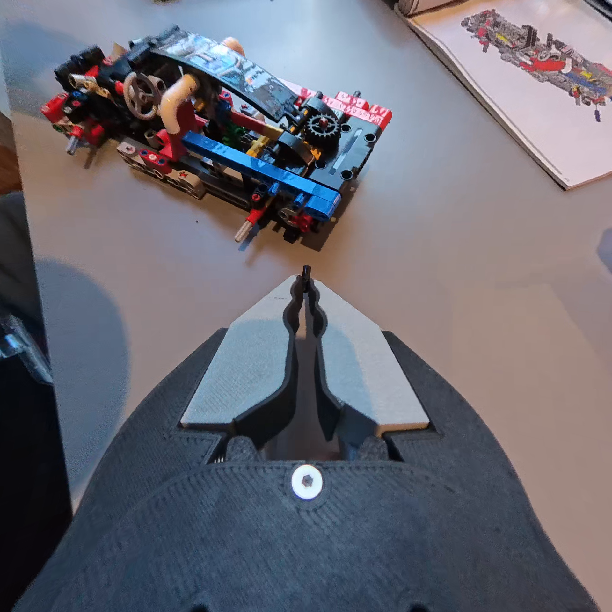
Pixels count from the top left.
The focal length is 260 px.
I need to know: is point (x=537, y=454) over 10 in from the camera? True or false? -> False
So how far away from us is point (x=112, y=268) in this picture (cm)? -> It's about 17.6 cm away.
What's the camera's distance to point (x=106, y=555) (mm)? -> Somewhere near 41 mm.
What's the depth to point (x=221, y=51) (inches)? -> The camera is 5.9 in from point (x=221, y=51).
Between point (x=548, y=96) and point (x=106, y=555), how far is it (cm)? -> My estimate is 38.9 cm.
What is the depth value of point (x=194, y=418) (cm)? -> Depth: 6.5 cm.
